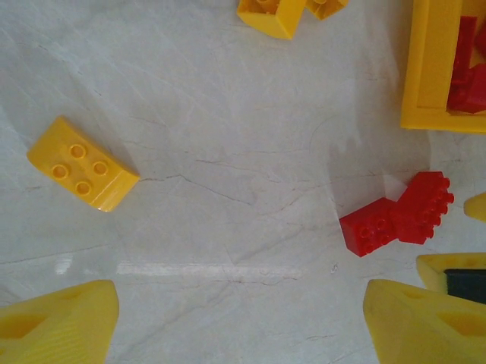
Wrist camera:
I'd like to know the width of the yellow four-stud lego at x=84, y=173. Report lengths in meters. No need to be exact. 0.03 meters.
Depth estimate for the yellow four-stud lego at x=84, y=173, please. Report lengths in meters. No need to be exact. 0.18 meters.
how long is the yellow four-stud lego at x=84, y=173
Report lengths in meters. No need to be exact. 0.06 meters.
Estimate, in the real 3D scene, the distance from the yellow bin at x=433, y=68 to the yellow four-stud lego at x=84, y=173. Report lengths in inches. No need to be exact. 10 inches.
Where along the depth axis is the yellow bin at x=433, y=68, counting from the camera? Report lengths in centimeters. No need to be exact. 21 centimeters.
